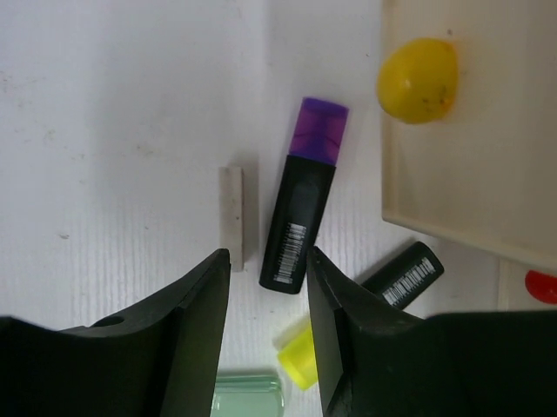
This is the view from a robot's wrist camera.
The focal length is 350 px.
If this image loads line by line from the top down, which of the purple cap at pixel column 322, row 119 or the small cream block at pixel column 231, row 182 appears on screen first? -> the purple cap
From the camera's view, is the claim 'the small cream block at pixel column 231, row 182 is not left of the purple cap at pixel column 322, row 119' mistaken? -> yes
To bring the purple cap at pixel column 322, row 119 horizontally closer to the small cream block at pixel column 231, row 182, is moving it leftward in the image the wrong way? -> no
